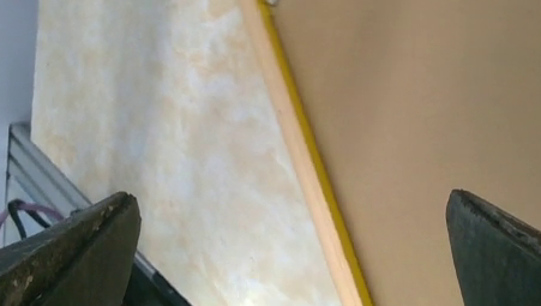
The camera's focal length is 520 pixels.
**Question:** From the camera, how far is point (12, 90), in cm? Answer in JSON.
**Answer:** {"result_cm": 68.2}

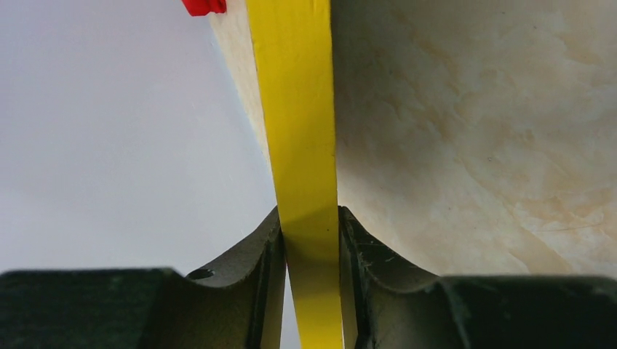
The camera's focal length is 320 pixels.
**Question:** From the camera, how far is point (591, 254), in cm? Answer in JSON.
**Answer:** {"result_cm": 16.7}

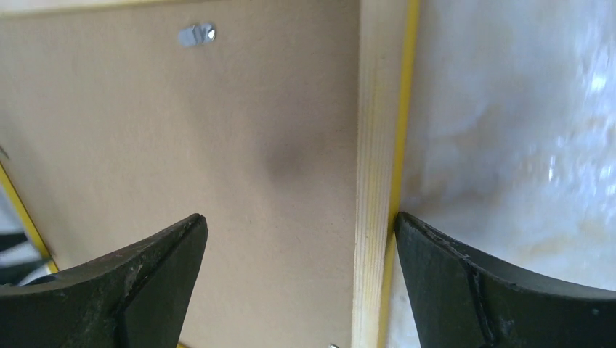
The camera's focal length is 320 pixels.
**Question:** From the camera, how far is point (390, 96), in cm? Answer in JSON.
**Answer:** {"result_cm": 12.5}

